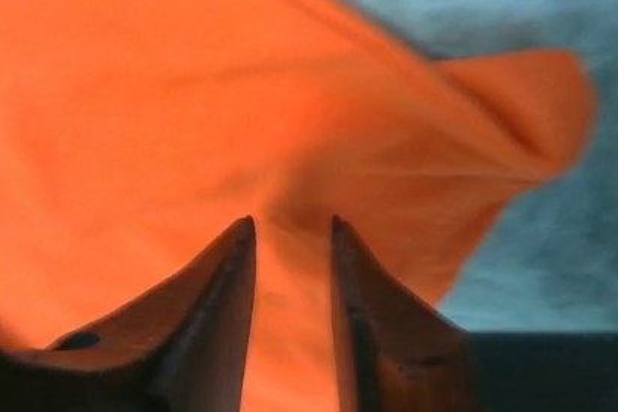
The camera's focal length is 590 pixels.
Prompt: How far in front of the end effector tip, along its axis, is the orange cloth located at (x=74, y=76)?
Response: 0.023 meters.

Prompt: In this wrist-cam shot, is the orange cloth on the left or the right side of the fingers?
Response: Left.

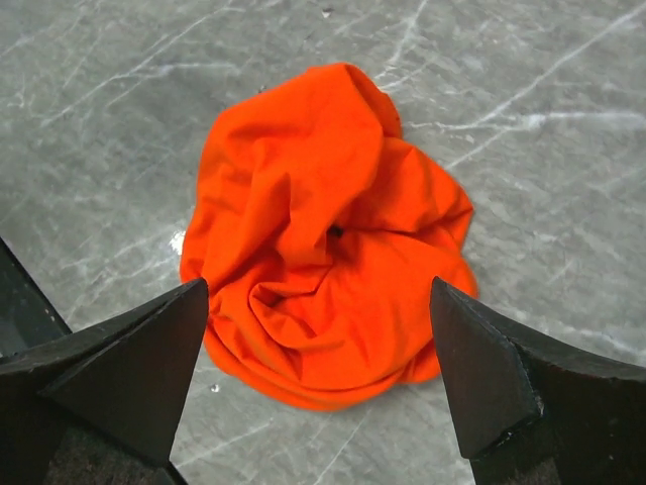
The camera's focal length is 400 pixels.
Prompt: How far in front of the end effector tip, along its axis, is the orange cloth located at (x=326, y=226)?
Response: 0.098 meters.

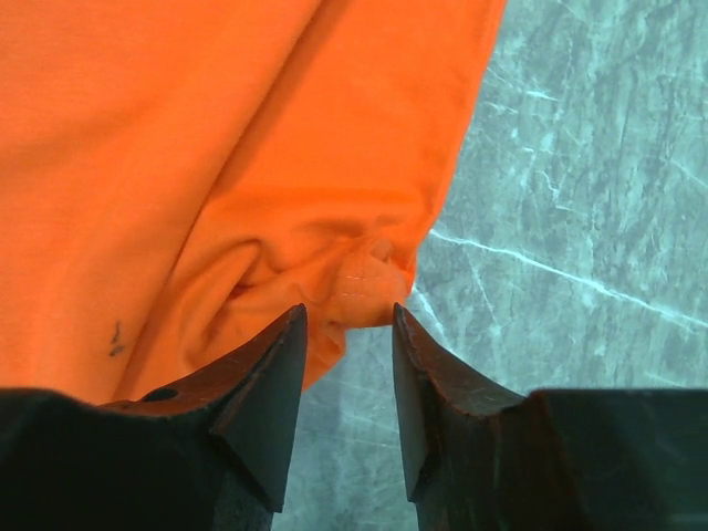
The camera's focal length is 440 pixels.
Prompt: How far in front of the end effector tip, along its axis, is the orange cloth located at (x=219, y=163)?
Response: 0.045 meters.

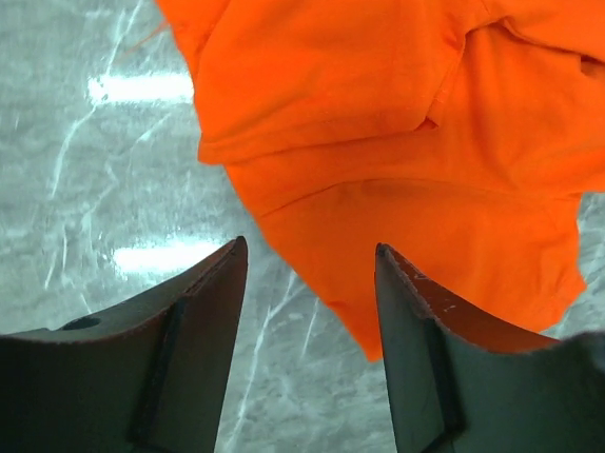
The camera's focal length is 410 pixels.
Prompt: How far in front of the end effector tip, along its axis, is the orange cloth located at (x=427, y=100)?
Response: 0.113 meters.

